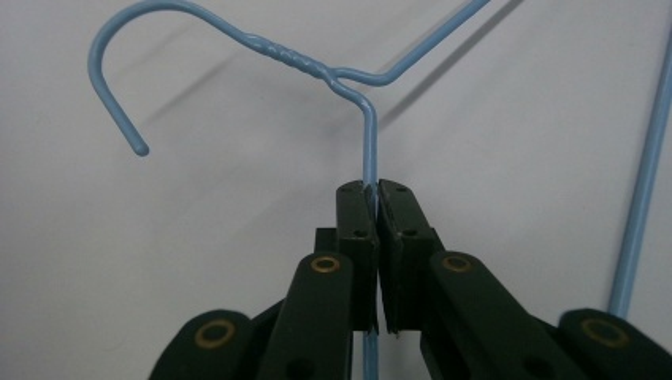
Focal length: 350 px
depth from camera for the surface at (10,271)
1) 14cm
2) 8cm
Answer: 1
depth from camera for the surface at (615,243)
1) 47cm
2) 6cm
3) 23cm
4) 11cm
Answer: 4
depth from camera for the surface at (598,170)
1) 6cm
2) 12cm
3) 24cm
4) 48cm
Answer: 2
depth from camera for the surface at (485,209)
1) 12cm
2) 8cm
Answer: 1
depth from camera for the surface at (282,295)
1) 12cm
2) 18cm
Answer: 1
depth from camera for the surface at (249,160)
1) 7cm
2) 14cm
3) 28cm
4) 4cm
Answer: 2
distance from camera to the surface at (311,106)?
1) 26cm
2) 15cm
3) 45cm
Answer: 2
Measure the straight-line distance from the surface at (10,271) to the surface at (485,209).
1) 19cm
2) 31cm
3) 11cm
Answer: 1
